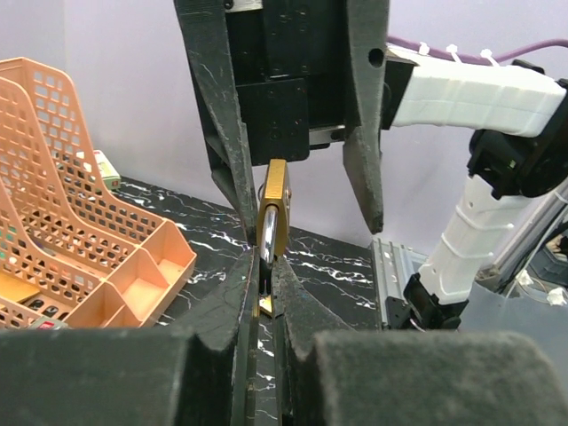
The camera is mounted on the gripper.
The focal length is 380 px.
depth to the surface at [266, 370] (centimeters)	55
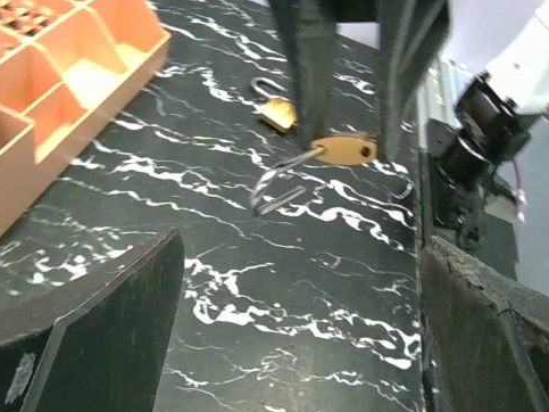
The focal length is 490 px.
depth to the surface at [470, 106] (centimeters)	55
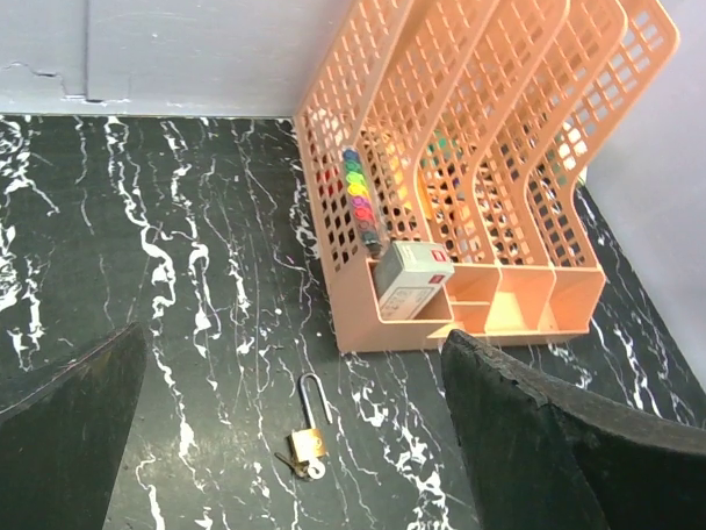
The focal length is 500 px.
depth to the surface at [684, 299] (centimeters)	80
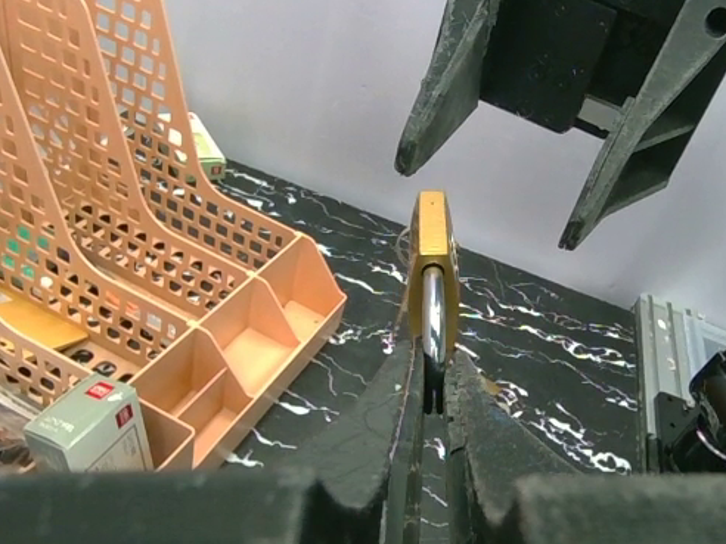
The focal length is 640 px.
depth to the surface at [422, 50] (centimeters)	76
